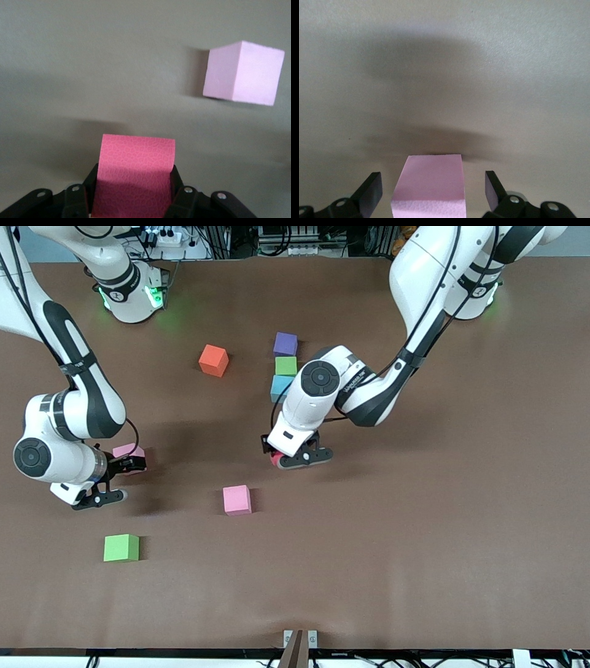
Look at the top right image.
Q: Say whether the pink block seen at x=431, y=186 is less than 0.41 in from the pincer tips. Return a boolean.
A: false
